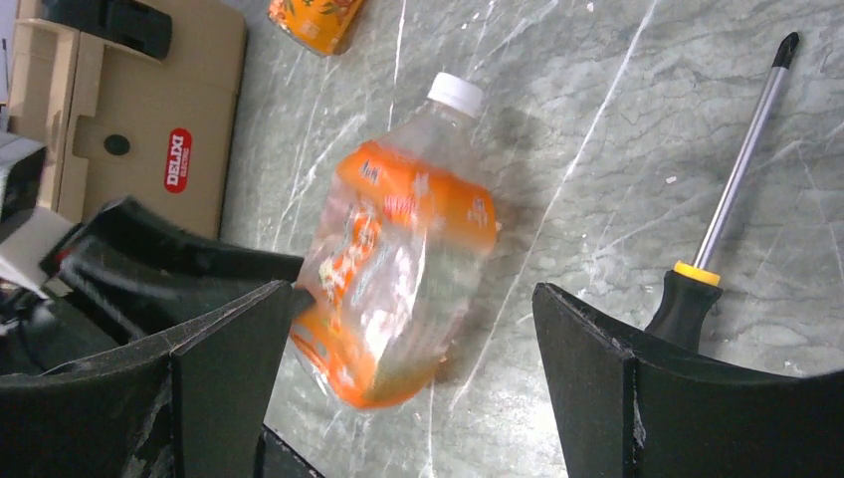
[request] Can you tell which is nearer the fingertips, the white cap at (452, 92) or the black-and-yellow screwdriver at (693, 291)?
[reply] the black-and-yellow screwdriver
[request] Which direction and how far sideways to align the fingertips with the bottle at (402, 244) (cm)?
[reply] left 0.9cm
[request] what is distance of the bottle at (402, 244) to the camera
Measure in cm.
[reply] around 22.4cm
